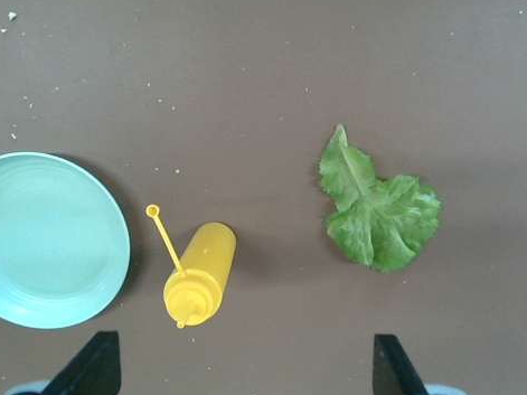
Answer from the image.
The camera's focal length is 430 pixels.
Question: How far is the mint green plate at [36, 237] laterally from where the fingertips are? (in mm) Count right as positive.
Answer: -257

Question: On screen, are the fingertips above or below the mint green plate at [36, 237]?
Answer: below

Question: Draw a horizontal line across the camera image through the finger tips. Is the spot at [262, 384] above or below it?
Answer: below

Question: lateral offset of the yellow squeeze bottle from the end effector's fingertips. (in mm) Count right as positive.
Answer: -53

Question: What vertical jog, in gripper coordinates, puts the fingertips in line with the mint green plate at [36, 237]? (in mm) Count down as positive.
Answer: 34

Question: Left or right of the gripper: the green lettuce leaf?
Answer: right

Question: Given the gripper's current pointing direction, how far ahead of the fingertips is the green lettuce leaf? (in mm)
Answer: 309

